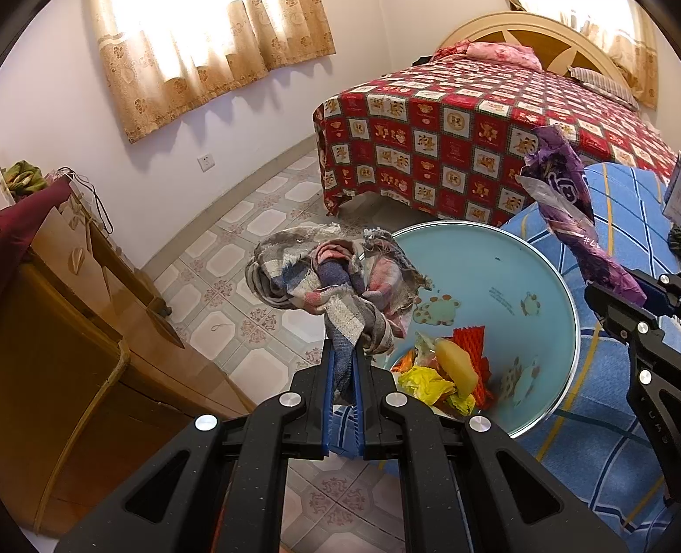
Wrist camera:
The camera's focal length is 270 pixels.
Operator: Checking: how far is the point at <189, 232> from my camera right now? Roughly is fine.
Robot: 140 centimetres
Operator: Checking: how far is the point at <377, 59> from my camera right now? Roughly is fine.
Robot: 197 centimetres
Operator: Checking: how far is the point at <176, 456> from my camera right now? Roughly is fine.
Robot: 5 centimetres
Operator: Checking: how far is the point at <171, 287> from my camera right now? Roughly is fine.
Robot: 123 centimetres
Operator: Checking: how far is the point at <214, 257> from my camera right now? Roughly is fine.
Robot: 130 centimetres
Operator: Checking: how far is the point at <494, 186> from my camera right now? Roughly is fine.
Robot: 68 centimetres
